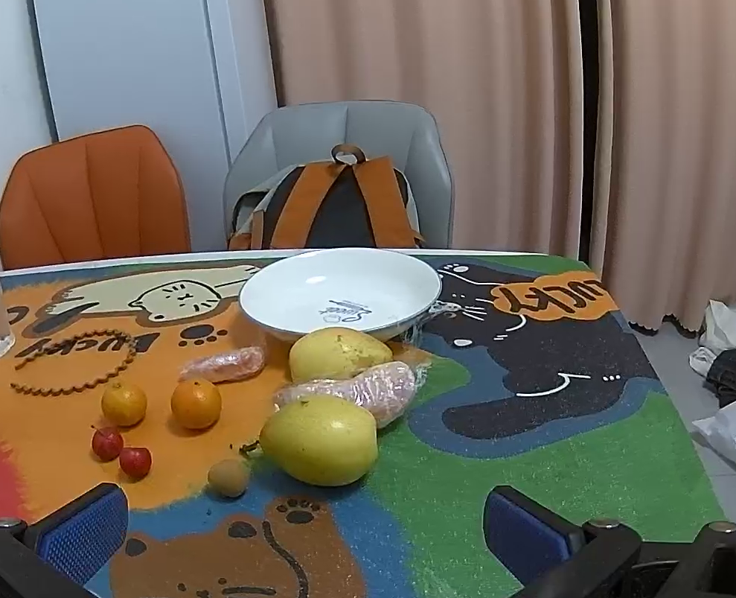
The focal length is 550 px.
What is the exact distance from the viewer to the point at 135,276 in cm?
73.2

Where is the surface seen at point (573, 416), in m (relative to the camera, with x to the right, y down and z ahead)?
(0.168, 0.091, 0.422)

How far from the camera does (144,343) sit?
1.839 ft

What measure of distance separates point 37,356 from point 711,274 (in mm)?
2094

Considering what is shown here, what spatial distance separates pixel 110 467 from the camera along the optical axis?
386 mm

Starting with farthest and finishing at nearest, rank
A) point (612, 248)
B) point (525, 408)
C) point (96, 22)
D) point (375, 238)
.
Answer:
point (612, 248), point (96, 22), point (375, 238), point (525, 408)

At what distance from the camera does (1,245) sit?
111.5 centimetres

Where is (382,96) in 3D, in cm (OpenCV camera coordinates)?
(5.8, -64.6, 169.2)

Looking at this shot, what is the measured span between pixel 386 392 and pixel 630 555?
0.335m

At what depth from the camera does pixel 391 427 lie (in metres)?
0.423

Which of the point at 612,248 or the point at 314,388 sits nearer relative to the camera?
the point at 314,388

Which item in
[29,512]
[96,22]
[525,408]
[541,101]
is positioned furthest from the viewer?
[541,101]

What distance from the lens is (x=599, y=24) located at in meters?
1.478

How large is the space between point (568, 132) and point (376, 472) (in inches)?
61.38

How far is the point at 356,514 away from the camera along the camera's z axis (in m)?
0.343

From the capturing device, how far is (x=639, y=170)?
164.7 cm

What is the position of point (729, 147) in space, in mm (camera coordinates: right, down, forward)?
(1272, -554, 1589)

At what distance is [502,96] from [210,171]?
92.4 centimetres

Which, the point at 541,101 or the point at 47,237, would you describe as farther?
the point at 541,101

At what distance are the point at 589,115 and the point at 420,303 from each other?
1.412m

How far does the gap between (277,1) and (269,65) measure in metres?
0.217

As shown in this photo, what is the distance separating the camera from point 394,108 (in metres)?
1.088

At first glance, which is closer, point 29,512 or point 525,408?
point 29,512
